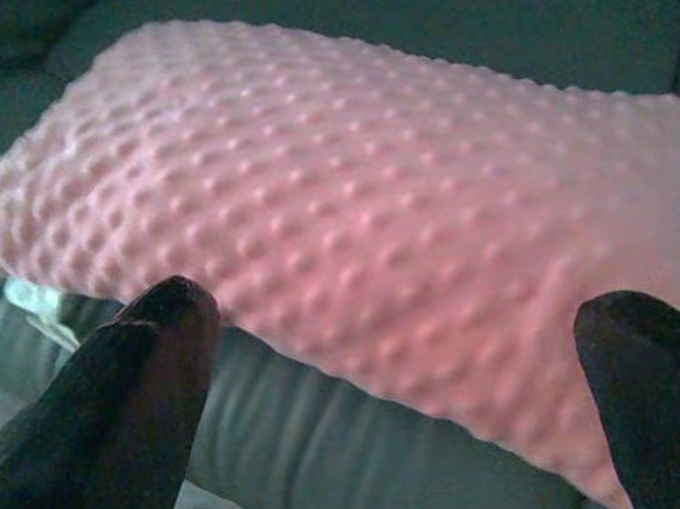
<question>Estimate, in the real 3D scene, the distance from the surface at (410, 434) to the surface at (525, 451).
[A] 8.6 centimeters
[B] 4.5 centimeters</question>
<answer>A</answer>
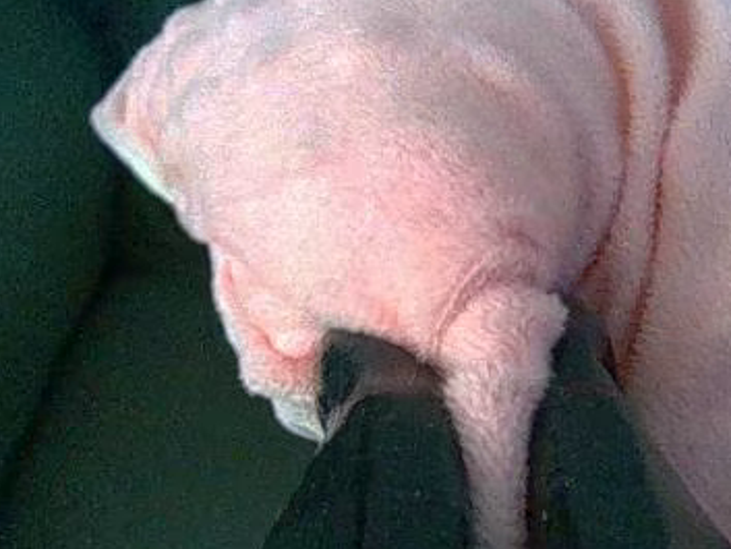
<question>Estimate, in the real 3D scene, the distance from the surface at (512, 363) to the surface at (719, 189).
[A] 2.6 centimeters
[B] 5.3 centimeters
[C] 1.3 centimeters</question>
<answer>B</answer>
